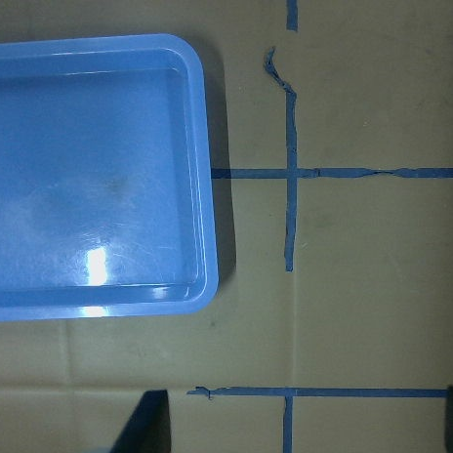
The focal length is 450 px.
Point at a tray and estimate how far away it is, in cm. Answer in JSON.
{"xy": [86, 204], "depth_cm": 46.7}
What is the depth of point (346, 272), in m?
0.475
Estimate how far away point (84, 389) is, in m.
0.511
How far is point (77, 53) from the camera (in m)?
0.411
